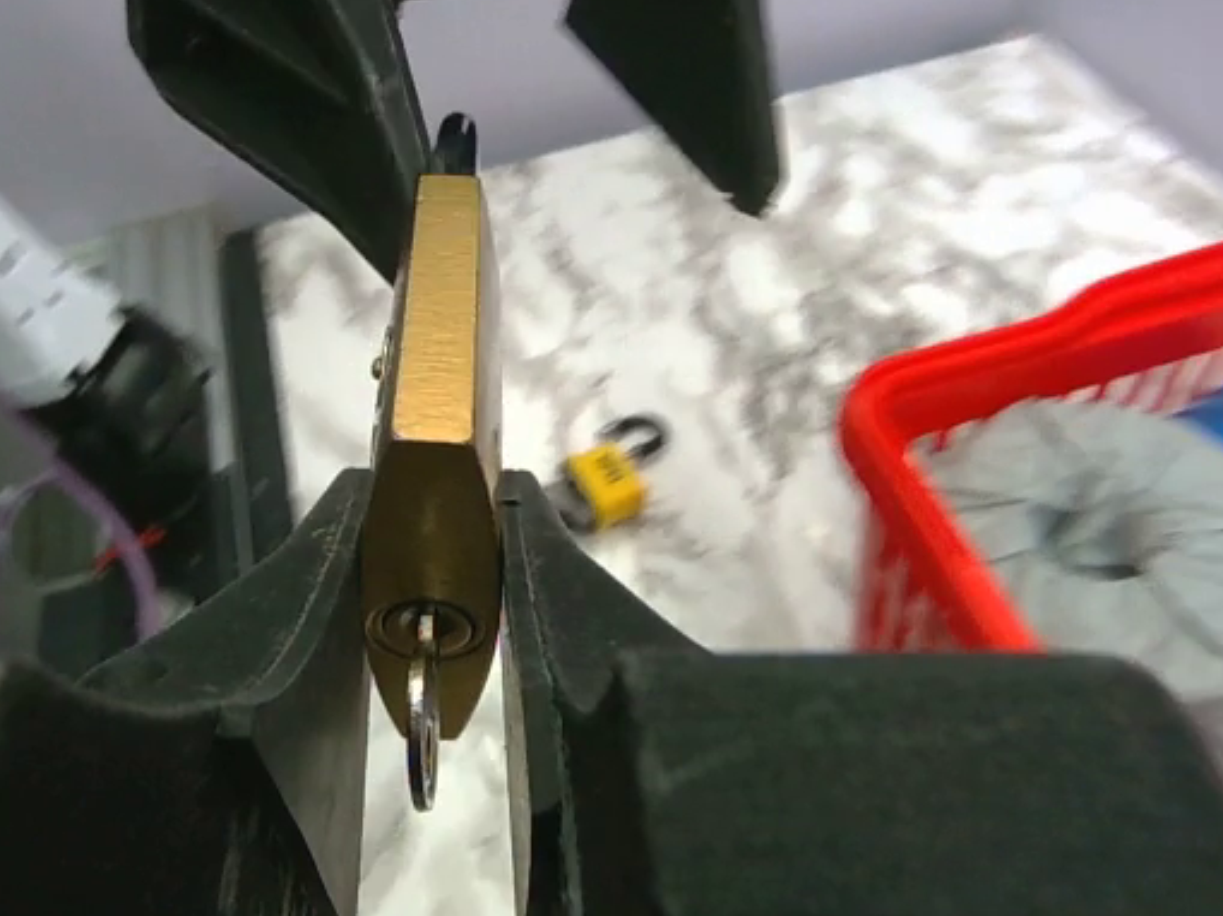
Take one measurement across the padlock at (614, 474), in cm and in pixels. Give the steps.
True size ≈ 4.7 cm
Edges: (592, 447), (642, 508)
Size in pixels = sqrt((642 - 592)^2 + (508 - 447)^2) = 79 px
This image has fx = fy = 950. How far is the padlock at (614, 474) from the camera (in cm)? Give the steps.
Distance = focal length * true size / size in pixels = 950 * 4.7 / 79 = 56.5 cm
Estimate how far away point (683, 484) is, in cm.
58.0
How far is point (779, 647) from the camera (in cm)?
50.6
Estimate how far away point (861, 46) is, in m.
0.85
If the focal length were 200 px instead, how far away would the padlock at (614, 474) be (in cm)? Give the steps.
Distance = focal length * true size / size in pixels = 200 * 4.7 / 79 = 11.9 cm
